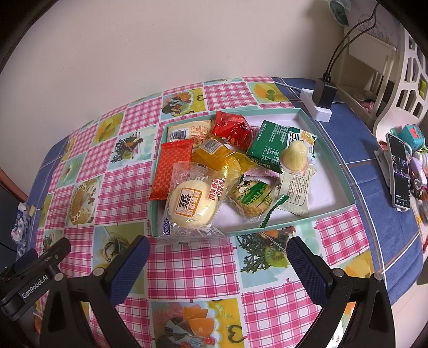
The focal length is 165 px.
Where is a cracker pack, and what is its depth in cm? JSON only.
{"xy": [251, 196], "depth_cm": 20.8}
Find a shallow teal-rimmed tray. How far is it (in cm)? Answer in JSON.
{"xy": [337, 171], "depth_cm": 21.9}
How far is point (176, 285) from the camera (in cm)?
18.6
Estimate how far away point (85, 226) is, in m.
0.246
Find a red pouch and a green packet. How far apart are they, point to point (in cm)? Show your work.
Red pouch: pixel (233, 129), depth: about 25.6 cm
Green packet: pixel (273, 143), depth: about 20.7 cm
Offset across the image: about 6.2 cm
Depth offset = 25.6 - 20.7 = 4.9 cm
Distance = sqrt(offset across the image^2 + depth offset^2) = sqrt(6.2^2 + 4.9^2) = 7.9 cm
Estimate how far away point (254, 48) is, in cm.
36.4
